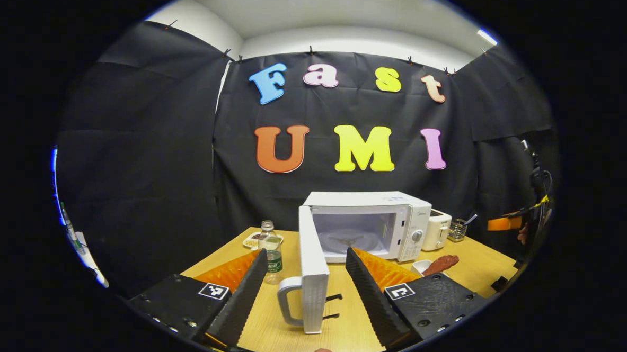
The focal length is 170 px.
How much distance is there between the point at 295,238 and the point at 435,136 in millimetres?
994

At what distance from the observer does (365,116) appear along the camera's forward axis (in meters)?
0.867

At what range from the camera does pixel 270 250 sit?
349 millimetres

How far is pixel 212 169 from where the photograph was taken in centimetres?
79.7

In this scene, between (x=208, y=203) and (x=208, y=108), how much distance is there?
1.939 feet

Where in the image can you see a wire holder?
[458,229]

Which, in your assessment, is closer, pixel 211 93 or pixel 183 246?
pixel 183 246

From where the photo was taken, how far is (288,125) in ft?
2.905

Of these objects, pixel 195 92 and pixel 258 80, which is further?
pixel 258 80

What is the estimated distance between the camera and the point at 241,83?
870mm

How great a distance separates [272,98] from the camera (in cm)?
88.3

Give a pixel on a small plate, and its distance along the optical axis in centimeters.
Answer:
[252,241], 59.4 centimeters

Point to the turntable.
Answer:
(353,241)

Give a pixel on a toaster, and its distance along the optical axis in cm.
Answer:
(436,229), 45.6 cm

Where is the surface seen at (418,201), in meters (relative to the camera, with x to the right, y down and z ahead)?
(0.322, 0.090, 0.443)

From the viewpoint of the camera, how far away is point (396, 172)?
2.778 ft

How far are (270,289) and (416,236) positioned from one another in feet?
1.452

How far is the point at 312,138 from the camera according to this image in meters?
0.876

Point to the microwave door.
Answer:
[313, 272]

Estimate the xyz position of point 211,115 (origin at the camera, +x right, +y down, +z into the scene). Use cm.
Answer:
(-57.0, -38.6, 77.2)

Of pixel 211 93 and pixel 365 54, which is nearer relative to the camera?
pixel 211 93

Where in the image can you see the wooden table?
(287, 333)

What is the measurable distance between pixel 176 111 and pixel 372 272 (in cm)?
93.7
